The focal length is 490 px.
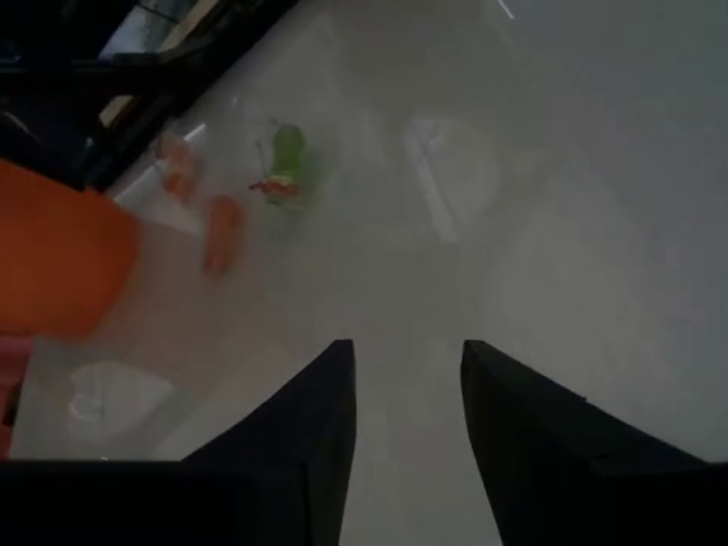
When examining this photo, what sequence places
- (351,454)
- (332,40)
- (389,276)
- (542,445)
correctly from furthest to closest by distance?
1. (332,40)
2. (389,276)
3. (351,454)
4. (542,445)

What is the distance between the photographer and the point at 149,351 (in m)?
0.30

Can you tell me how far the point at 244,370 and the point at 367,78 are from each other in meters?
0.17

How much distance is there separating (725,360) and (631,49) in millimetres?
112

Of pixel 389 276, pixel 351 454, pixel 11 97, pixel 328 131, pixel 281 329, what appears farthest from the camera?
pixel 11 97

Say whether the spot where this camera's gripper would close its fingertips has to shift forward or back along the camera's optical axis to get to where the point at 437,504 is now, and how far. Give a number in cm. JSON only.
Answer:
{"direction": "forward", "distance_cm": 4.4}

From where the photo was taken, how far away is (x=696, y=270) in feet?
0.44

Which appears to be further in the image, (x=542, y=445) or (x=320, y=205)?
(x=320, y=205)

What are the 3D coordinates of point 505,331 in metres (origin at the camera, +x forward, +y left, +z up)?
(0.161, -0.046, -0.019)

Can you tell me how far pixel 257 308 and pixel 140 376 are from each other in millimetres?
100

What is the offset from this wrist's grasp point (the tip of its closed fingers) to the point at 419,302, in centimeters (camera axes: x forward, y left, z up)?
(7.8, -1.0, 0.8)

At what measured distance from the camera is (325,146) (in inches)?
10.42

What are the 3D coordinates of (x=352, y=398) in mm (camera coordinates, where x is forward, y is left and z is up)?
(92, 2, -23)

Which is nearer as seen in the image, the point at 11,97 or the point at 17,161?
the point at 17,161

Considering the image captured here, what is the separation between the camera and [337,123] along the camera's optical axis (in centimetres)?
26.6

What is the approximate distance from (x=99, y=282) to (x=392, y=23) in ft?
0.84

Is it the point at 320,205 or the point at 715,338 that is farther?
the point at 320,205

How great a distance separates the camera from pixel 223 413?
233 mm

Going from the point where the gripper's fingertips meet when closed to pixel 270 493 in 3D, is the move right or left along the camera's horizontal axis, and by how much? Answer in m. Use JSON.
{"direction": "left", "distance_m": 0.020}

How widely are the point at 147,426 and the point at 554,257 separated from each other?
22.7cm

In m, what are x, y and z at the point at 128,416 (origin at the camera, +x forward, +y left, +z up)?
(0.282, 0.135, -0.082)

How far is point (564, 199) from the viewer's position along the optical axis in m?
0.17

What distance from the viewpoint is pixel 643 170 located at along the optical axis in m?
0.15

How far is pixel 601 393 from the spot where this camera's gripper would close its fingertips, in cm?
6.3

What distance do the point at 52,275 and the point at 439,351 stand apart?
0.891ft

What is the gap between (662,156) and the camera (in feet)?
0.49

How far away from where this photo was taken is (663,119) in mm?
155
